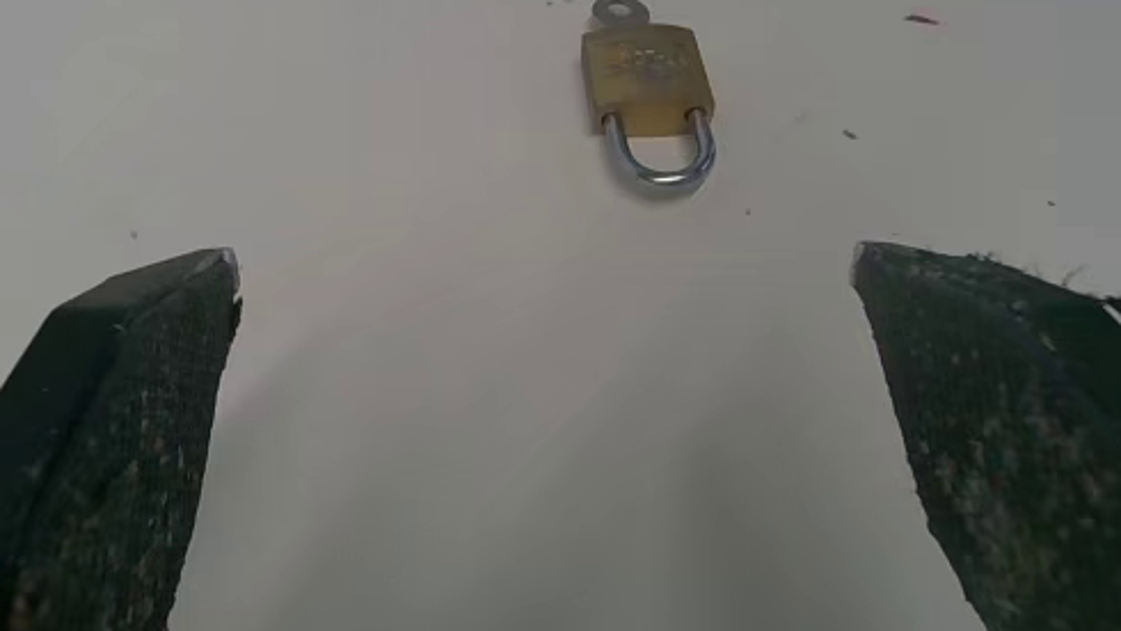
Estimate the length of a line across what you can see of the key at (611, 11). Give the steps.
Physical size ≈ 1.2 cm
Endpoints: (591, 11), (648, 11)
Size in pixels = 648 − 591 = 57 px
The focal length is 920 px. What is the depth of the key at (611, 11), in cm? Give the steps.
Distance from the camera = focal length × physical size / size in pixels = 920 × 1.2 / 57 = 19.4 cm
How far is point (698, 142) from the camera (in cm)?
16.1
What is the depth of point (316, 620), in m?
0.110
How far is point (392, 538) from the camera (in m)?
0.119
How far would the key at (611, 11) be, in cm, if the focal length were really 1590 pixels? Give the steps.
Distance from the camera = focal length × physical size / size in pixels = 1590 × 1.2 / 57 = 33.5 cm
